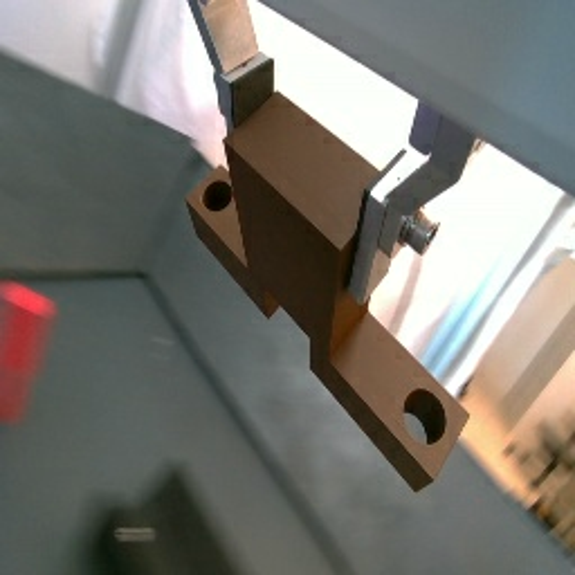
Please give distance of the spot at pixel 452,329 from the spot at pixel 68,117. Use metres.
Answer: 0.599 metres
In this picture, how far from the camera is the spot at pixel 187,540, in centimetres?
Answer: 31.8 centimetres
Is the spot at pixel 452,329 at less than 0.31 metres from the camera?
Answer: no
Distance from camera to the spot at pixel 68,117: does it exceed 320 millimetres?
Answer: yes
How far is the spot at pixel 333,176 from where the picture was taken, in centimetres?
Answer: 13.0 centimetres
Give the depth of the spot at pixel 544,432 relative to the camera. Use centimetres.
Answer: 226.5 centimetres
